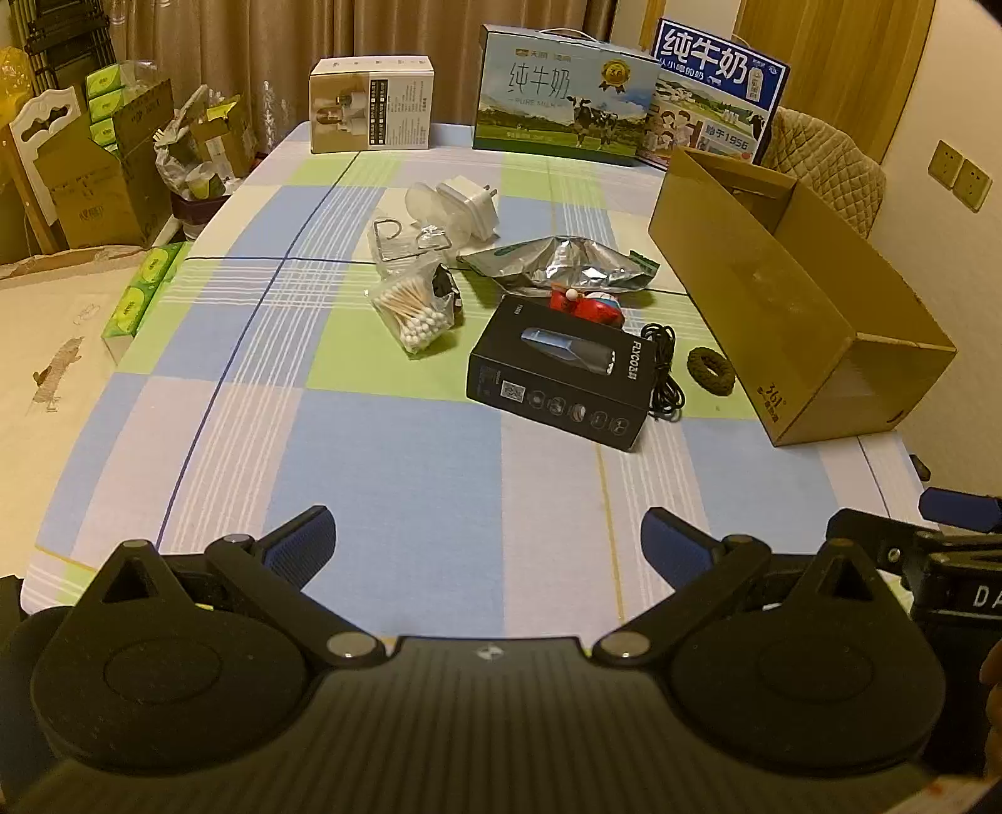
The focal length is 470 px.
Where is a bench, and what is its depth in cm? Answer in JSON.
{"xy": [389, 451], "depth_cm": 30.6}
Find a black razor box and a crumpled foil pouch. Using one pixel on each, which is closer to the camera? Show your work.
Black razor box: pixel (561, 376), depth ≈ 30.7 cm
Crumpled foil pouch: pixel (564, 267), depth ≈ 42.5 cm
Comparison: 30.7 < 42.5
Closer to the camera: black razor box
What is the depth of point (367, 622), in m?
0.233
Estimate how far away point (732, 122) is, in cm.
59.0
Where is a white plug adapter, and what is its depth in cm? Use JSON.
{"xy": [473, 204], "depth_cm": 43.4}
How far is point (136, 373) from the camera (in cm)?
31.7
